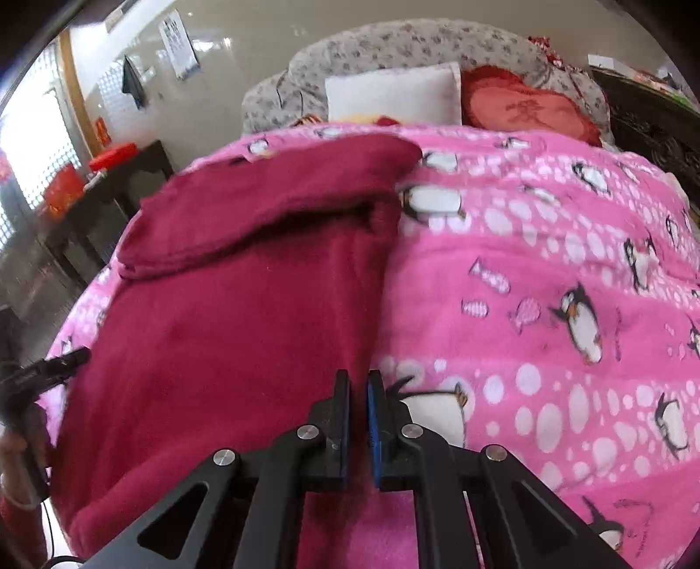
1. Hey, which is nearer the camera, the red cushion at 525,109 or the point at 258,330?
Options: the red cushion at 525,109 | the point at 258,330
the point at 258,330
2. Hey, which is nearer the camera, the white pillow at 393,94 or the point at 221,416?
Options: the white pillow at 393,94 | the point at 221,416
the point at 221,416
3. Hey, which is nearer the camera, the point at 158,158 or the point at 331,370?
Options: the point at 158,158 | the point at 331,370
the point at 331,370
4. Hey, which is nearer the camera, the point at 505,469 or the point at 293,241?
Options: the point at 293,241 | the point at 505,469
the point at 505,469
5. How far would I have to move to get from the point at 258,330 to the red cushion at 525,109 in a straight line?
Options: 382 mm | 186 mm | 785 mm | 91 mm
785 mm
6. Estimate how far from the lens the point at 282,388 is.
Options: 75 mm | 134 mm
134 mm
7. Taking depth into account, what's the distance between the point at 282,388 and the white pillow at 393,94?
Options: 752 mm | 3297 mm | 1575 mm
752 mm
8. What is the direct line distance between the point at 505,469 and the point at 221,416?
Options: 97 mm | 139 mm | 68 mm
139 mm
